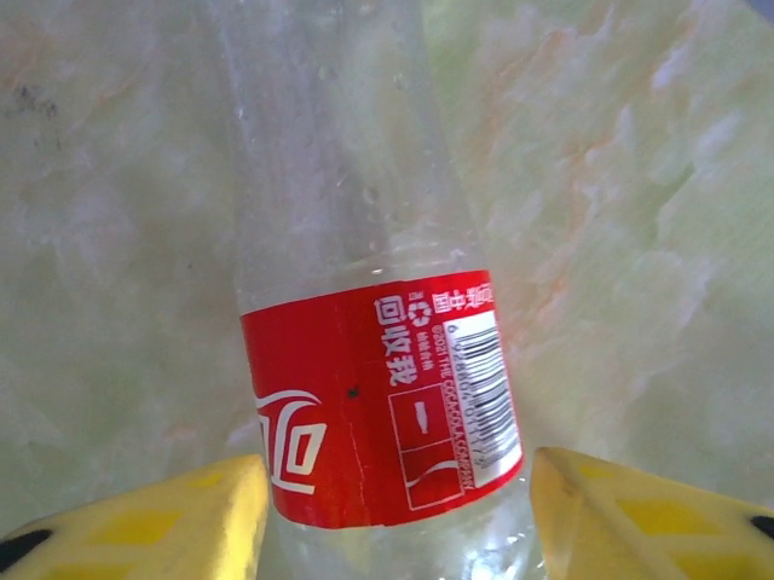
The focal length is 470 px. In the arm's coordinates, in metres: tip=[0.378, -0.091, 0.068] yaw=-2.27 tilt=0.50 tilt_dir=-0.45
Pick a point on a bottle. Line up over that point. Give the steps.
Bottle: pixel (393, 453)
Spot straight below the gripper: (399, 475)
Gap right in the image ~ -0.001 m
Gap up in the image ~ 0.006 m
Image right, in the arm's axes = (cos(yaw), sin(yaw)) = (cos(-2.27), sin(-2.27)) = (-0.644, -0.765)
Image up, in the arm's axes = (-sin(yaw), cos(yaw)) = (0.765, -0.644)
Move = gap right * image right + gap up * image up = -0.001 * (-0.644, -0.765) + 0.006 * (0.765, -0.644) = (0.005, -0.003) m
Target = tip + move = (0.378, -0.091) + (0.005, -0.003) = (0.383, -0.094) m
Distance to move = sqrt(0.005**2 + (-0.003)**2) = 0.006 m
Lined up to begin with (within 0.02 m)? 0.006 < 0.02, so yes
